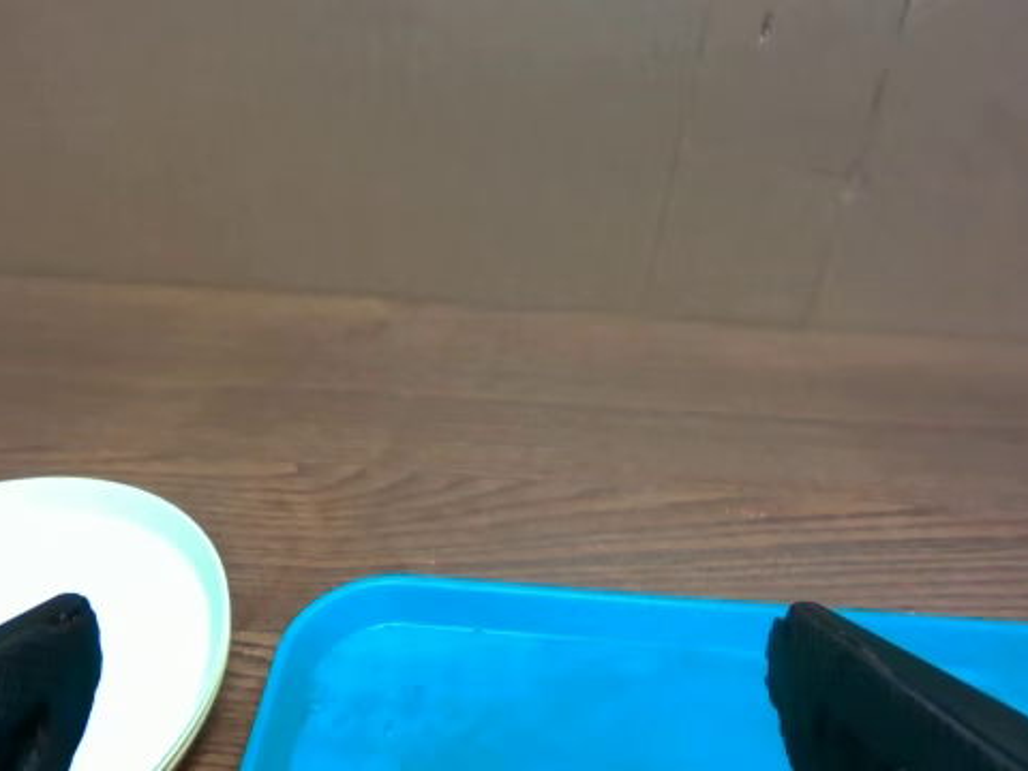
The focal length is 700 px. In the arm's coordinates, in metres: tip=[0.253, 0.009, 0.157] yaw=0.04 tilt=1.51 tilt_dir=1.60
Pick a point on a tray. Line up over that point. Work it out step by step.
Tray: pixel (442, 673)
Spot straight below the gripper: below the image
Gap right in the image ≈ 0.014 m
Gap up in the image ≈ 0.122 m
Image right, in the arm's axes = (cos(yaw), sin(yaw)) = (cos(0.04), sin(0.04)) = (0.999, 0.040)
Image up, in the arm's axes = (-sin(yaw), cos(yaw)) = (-0.040, 0.999)
Move = gap right × image right + gap up × image up = 0.014 × (0.999, 0.040) + 0.122 × (-0.040, 0.999) = (0.009, 0.122) m
Goal = tip + move = (0.253, 0.009) + (0.009, 0.122) = (0.262, 0.131) m
Distance to move = √(0.009² + 0.122²) = 0.122 m
Lined up before the move (within 0.02 m)? 0.122 ≥ 0.02, so no
